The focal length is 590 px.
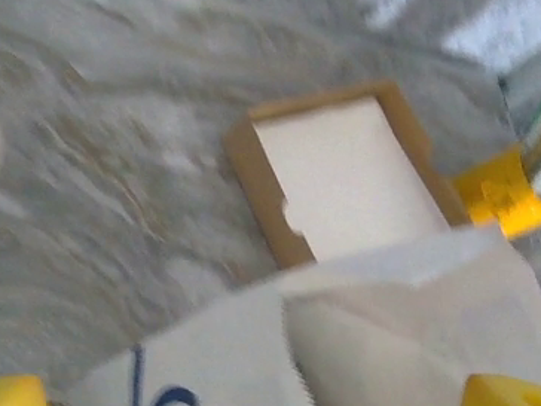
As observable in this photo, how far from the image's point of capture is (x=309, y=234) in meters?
0.541

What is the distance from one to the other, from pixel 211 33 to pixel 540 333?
474 mm

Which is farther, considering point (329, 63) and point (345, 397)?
point (329, 63)

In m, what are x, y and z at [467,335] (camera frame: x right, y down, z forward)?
(0.086, 0.058, 0.261)

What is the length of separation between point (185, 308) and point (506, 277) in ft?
0.973

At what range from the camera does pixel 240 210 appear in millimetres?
544

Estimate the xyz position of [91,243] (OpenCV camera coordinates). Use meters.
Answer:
(-0.142, 0.032, 0.457)

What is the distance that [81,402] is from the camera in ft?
1.257

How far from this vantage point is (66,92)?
49.5 cm

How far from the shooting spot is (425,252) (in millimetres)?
231

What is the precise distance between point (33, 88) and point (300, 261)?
272 millimetres

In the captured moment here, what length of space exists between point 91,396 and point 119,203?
0.564ft

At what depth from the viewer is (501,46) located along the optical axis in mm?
859

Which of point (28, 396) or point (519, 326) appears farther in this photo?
point (519, 326)

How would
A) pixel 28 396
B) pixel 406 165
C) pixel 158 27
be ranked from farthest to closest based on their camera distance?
1. pixel 406 165
2. pixel 158 27
3. pixel 28 396

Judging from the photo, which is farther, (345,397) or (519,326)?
(345,397)

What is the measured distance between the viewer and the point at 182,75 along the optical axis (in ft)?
1.867

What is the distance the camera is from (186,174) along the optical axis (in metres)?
0.528

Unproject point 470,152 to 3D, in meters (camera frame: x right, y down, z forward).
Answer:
(0.260, -0.066, 0.772)

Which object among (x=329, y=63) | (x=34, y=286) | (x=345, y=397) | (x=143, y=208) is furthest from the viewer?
(x=329, y=63)

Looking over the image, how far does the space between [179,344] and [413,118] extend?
469mm

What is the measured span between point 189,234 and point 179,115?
0.391ft

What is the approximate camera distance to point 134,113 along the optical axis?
0.524 m
